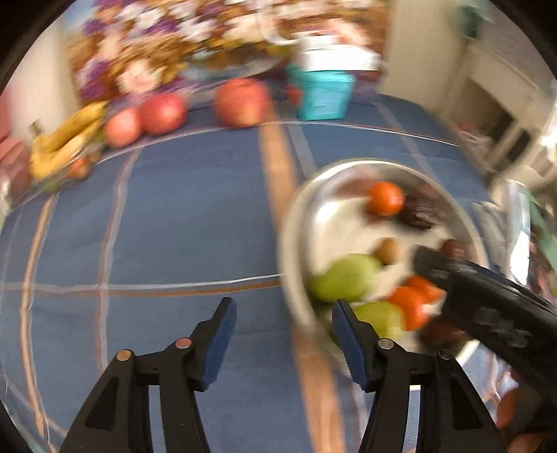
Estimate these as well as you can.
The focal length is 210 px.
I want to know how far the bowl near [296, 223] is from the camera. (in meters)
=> 0.170
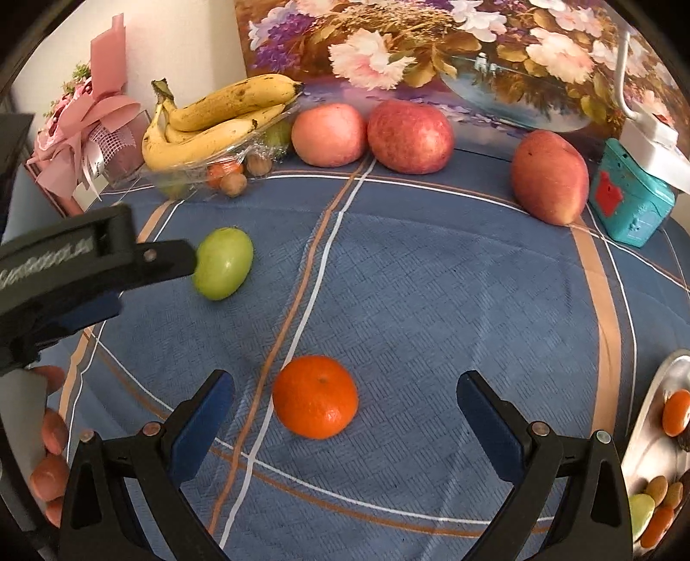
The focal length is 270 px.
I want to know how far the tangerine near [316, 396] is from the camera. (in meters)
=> 0.102
